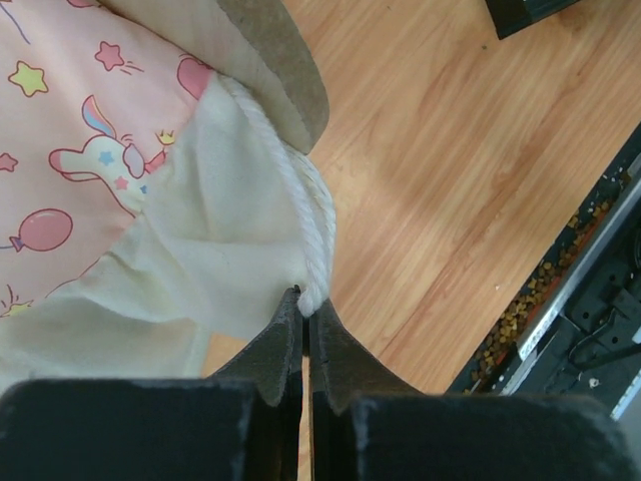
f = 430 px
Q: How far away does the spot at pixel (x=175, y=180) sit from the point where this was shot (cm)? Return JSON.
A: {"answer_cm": 16.5}
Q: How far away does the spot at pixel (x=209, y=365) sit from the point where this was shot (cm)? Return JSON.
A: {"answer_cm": 32.2}
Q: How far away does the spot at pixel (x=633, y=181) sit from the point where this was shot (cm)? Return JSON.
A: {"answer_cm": 39.0}
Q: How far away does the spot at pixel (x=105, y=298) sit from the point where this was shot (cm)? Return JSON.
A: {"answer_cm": 16.8}
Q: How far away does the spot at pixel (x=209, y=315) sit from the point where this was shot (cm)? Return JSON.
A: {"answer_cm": 17.2}
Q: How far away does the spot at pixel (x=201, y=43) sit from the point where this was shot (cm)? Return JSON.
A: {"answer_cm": 14.1}
